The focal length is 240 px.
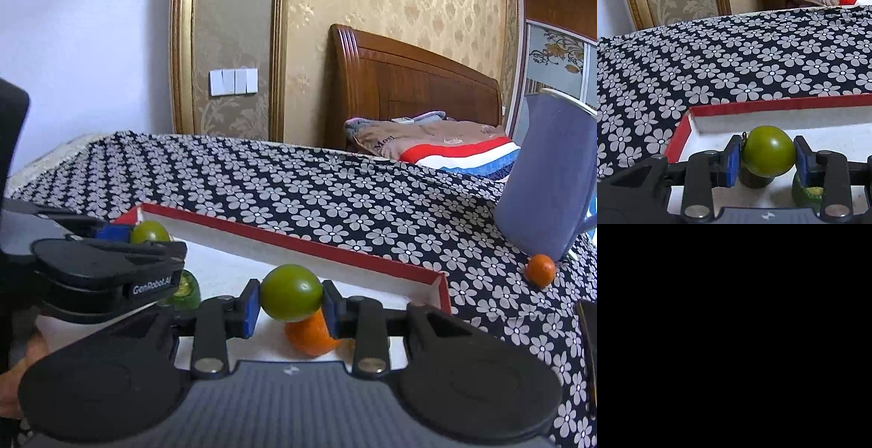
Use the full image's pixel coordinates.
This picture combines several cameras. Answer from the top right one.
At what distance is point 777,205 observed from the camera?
177mm

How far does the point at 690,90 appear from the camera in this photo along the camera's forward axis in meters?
0.316

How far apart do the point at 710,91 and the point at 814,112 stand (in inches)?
5.68

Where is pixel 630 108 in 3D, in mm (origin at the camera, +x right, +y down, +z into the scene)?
(-145, -2, 310)

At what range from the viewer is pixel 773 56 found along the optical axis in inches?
13.48

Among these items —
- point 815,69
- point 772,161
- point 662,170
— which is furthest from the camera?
point 815,69

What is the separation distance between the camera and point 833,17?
0.401 m

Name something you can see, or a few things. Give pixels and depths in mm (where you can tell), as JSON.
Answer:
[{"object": "cut green chunk", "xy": [807, 193]}, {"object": "red-rimmed tray", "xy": [834, 100], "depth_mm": 202}]

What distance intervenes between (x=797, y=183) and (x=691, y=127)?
0.377 ft

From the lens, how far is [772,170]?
132 millimetres

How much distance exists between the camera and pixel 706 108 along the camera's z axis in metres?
0.221

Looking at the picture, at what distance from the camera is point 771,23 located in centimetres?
42.4

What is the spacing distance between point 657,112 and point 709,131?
9.0 cm

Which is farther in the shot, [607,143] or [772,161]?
[607,143]

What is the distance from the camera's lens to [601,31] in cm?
77.0

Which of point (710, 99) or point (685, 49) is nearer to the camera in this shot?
point (710, 99)

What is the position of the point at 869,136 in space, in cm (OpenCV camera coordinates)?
(12.6, 2.6, 19.8)

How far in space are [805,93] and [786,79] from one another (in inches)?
1.42
